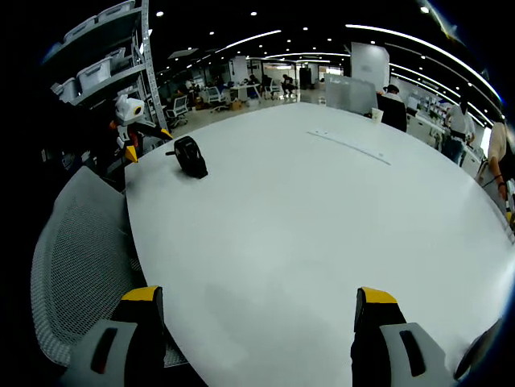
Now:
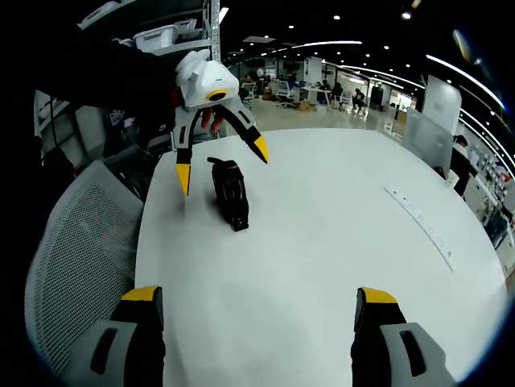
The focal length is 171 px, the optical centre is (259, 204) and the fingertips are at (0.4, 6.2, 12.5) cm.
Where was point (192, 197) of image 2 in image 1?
[162, 176]
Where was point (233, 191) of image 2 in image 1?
[192, 150]
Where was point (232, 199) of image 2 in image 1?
[192, 155]
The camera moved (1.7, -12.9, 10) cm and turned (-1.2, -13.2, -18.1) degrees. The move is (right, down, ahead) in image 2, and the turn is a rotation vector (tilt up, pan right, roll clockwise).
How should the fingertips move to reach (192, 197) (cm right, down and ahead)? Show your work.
In image 1: (162, 176)
Lens distortion: too large to triangulate
Estimated depth ≈ 33.1 cm
Right of the camera ≈ -13.7 cm
Down from the camera ≈ -1.4 cm
From the fingertips = (right, down, depth) - fingertips = (-13.7, -1.4, 33.1) - (0.4, 6.2, 12.5) = (-14.1, -7.6, 20.6) cm
Is that point where the fingertips would close? no
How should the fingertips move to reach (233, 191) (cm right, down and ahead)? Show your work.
In image 1: (192, 150)
Lens distortion: too large to triangulate
Estimated depth ≈ 25.8 cm
Right of the camera = (x - centre x) * depth / focal length = (233 - 259) * 25.8 / 171 = -3.9 cm
Down from the camera = (y - centre y) * depth / focal length = (191 - 204) * 25.8 / 171 = -2.0 cm
From the fingertips = (right, down, depth) - fingertips = (-3.9, -2.0, 25.8) - (0.4, 6.2, 12.5) = (-4.3, -8.2, 13.3) cm
Is that point where the fingertips would close? no
